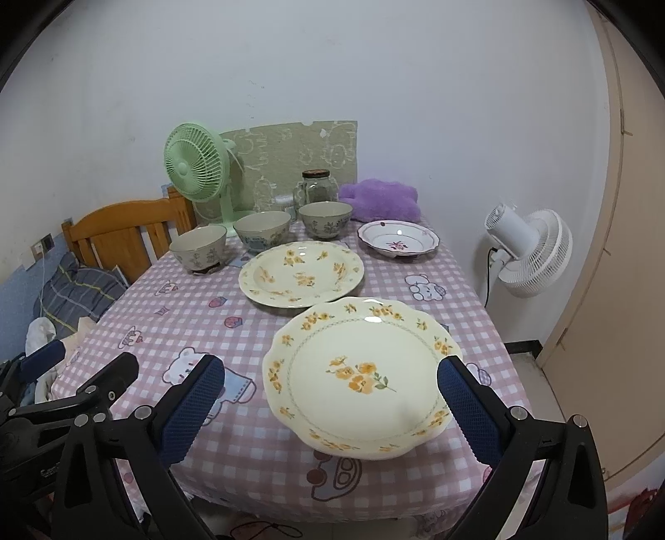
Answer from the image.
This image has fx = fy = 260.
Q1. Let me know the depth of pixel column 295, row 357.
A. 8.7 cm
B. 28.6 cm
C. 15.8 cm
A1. B

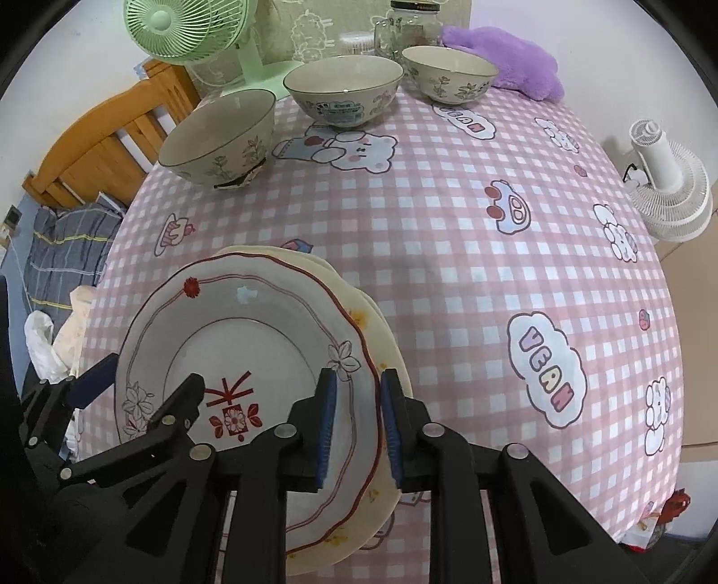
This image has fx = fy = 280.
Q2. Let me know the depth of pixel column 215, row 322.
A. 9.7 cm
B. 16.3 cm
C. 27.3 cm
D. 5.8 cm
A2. B

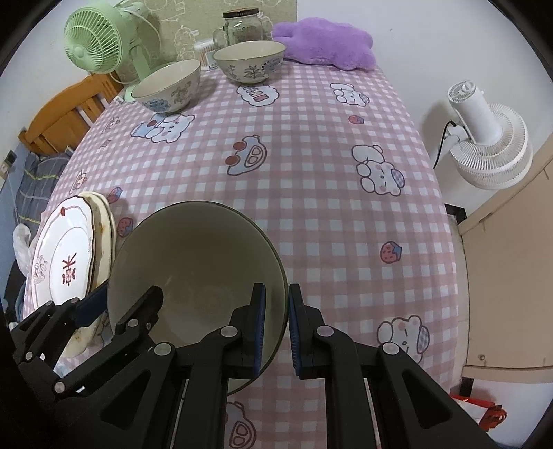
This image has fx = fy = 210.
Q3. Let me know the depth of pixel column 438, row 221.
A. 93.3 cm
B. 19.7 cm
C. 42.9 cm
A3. B

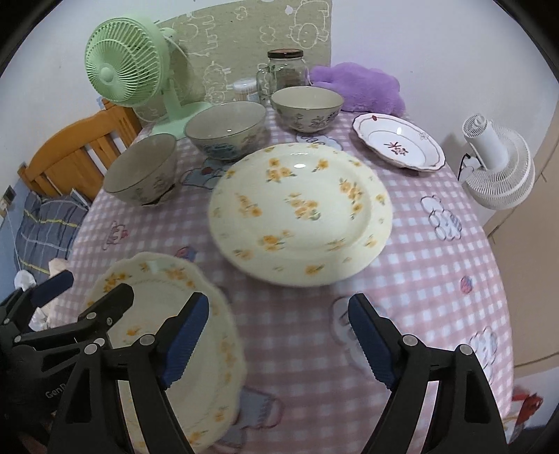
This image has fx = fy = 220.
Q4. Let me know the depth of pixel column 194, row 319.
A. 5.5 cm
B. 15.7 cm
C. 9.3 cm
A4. C

